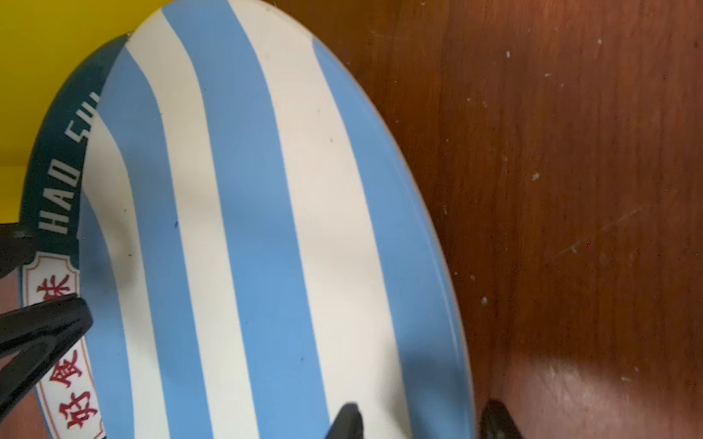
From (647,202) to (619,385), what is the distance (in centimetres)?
5.1

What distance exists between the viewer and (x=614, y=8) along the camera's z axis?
0.11 m

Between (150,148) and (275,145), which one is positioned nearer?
(275,145)

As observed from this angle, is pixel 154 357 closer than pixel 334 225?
No

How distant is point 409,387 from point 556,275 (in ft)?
0.20

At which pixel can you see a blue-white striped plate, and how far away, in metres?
[263,238], 0.130 metres

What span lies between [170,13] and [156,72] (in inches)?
0.84

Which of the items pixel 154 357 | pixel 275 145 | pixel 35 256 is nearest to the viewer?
pixel 275 145

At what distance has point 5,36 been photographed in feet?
0.53

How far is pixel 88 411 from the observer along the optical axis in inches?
9.18

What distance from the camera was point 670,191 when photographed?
4.12 inches

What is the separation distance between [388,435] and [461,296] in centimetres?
5.5

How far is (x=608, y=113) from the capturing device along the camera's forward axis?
111 millimetres

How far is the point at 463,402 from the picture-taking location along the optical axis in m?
0.09

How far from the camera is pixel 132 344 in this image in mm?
200

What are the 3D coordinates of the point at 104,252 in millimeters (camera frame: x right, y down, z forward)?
(-103, 12, 208)

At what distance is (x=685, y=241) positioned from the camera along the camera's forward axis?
0.342 feet

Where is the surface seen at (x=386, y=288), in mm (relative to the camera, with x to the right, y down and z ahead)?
(8, 14, 98)
